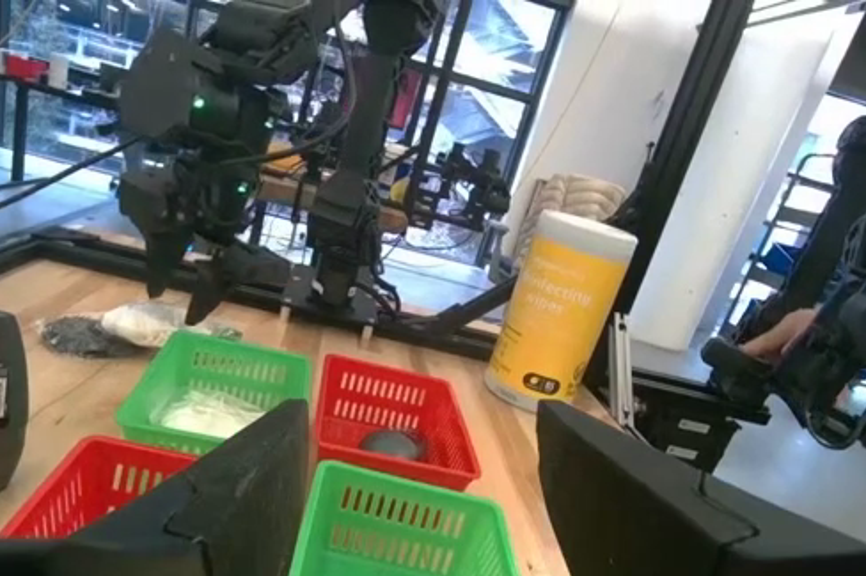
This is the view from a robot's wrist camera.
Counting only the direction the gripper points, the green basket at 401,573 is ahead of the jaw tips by 0.182 m.
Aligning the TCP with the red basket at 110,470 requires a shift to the left.
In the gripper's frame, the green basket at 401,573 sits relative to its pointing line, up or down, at 0.208 m down.
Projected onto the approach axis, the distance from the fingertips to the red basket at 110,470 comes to 0.167 m.
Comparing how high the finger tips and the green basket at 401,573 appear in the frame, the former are higher.
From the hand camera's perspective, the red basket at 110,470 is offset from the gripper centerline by 0.124 m down.
